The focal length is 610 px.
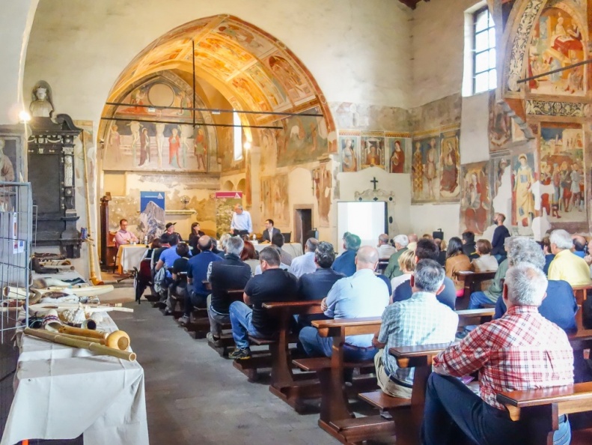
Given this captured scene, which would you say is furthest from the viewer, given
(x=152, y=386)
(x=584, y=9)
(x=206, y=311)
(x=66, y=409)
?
(x=584, y=9)

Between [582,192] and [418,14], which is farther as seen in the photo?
[418,14]

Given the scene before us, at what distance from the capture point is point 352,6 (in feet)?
53.7

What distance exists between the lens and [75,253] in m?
12.8

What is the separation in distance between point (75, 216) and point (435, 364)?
1084 cm

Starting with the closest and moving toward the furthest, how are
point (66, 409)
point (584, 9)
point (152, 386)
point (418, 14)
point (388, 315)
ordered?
point (66, 409) → point (388, 315) → point (152, 386) → point (584, 9) → point (418, 14)

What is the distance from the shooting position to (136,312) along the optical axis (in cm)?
1073

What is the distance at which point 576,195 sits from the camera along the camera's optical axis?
1241cm

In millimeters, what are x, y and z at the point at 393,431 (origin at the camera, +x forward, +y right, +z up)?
(4559, 729, -1563)

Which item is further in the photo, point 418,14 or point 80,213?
point 418,14

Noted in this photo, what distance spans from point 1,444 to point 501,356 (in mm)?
2485

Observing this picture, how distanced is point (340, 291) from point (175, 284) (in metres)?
5.24

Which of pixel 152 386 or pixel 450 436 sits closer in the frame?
pixel 450 436

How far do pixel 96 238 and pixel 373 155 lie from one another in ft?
24.3

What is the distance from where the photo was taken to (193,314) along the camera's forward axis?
902 cm

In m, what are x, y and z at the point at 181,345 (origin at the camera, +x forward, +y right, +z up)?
(8.04, -1.51, -1.63)

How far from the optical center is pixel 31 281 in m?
6.93

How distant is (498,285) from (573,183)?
6.58 m

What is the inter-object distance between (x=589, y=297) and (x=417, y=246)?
6.66 ft

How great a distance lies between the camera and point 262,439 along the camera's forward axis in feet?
15.3

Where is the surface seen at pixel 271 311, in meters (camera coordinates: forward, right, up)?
(5.72, -0.23, -0.83)

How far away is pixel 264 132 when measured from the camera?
20250 millimetres

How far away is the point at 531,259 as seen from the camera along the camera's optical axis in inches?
196
